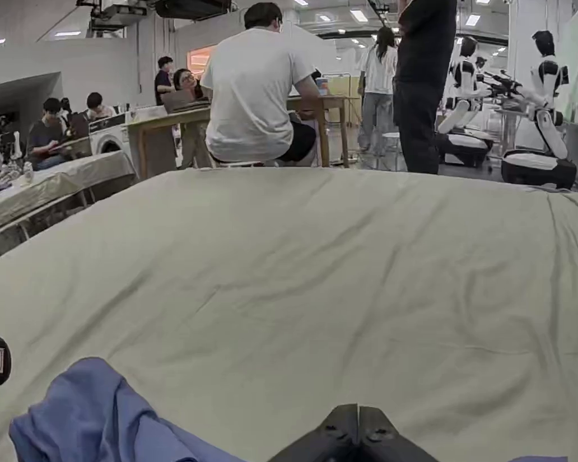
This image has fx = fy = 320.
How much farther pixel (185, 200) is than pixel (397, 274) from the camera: 0.486 m.
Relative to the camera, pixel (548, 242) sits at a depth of 0.463 m.
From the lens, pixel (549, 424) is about 0.169 m away.
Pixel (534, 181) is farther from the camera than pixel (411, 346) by 1.888 m.
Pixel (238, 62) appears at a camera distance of 1.402 m.
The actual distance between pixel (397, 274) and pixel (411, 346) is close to 0.147 m.
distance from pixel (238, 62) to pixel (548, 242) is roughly 1.450 m
